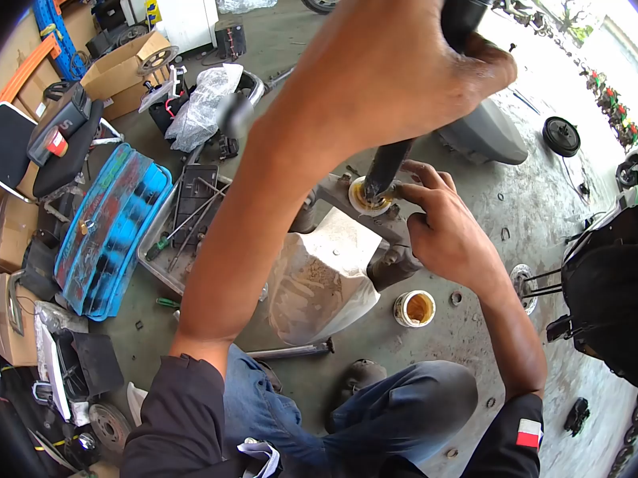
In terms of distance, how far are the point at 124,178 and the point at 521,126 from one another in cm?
207.9

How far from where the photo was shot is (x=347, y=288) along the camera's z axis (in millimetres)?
394

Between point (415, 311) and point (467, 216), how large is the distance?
0.559m

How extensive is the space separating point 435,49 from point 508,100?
76.29 inches

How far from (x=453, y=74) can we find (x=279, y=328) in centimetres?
51.3

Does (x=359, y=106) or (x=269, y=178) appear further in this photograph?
(x=269, y=178)

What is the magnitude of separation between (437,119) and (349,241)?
14.19 inches

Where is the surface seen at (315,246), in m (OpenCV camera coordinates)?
(-0.007, 0.012, 0.417)

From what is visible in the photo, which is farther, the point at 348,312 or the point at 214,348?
the point at 348,312

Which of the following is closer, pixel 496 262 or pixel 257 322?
pixel 496 262

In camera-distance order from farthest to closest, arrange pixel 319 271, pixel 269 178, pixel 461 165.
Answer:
1. pixel 461 165
2. pixel 319 271
3. pixel 269 178

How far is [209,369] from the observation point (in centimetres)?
20.8

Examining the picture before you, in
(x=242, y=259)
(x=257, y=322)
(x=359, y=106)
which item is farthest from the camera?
(x=257, y=322)

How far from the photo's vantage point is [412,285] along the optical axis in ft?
2.441

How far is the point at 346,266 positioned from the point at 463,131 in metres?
0.667

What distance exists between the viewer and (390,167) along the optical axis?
9.23 inches

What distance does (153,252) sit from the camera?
2.250 feet

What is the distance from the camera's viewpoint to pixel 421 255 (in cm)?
21.9

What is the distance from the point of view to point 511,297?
18.4cm

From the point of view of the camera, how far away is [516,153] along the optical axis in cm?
74.5

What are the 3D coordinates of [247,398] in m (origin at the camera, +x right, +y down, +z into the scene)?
(-0.095, 0.208, 0.261)

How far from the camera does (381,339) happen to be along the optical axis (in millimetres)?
681

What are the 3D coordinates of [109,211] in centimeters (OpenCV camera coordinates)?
(-63.2, -8.1, 53.7)
